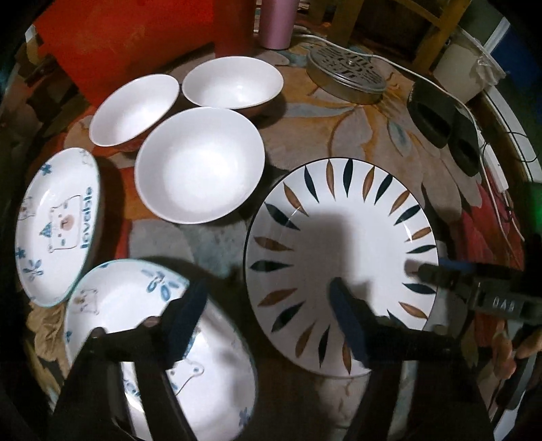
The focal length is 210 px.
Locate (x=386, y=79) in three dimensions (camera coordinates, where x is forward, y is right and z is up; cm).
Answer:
(30.7, 24.6, 30.8)

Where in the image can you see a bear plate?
(57, 224)

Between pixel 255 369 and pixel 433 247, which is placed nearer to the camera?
pixel 255 369

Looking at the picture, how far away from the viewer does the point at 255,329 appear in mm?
165

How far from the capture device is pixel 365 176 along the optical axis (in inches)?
7.66

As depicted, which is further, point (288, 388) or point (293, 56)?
point (293, 56)

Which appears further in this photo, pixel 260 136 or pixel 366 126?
pixel 366 126

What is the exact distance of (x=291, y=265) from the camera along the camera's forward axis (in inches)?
7.19

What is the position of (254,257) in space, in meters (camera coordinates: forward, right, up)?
(0.159, -0.011, -0.024)

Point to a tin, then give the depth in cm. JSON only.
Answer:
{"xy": [347, 76], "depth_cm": 22.6}

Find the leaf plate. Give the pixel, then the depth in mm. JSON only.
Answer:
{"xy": [342, 268], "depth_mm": 188}

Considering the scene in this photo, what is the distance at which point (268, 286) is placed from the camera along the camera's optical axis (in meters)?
0.163

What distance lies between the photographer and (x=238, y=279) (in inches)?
6.93

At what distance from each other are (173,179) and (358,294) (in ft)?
0.672

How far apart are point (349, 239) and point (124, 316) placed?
22.8 centimetres

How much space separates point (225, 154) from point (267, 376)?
20.5 cm

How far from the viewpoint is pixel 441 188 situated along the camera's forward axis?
23.8cm

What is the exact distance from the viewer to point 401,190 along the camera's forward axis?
0.189 metres

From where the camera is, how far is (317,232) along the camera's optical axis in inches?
7.63

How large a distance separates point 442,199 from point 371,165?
6.41 inches

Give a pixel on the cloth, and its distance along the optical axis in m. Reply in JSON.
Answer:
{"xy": [325, 135], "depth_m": 0.232}
